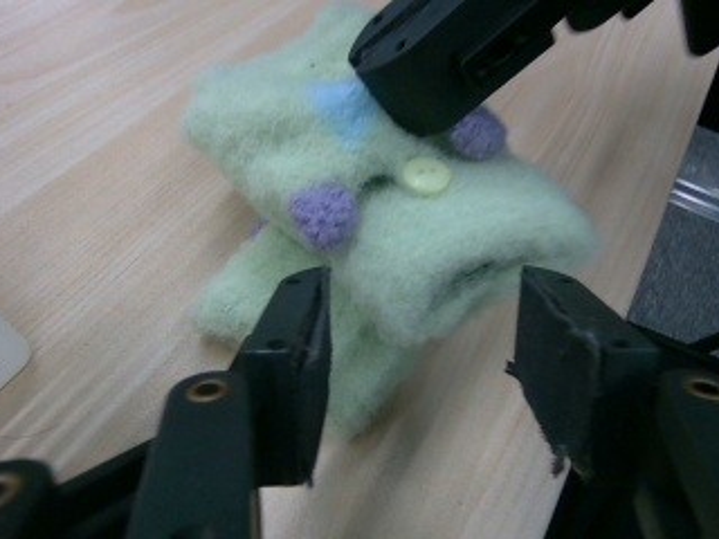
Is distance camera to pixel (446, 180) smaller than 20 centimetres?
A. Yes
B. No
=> A
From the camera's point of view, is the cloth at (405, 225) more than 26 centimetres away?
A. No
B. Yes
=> A
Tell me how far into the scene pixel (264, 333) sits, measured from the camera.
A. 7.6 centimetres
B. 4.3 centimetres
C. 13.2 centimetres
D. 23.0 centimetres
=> A
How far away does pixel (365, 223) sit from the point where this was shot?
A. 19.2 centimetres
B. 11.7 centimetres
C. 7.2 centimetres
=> B
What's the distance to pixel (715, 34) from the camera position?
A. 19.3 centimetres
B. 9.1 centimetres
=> B
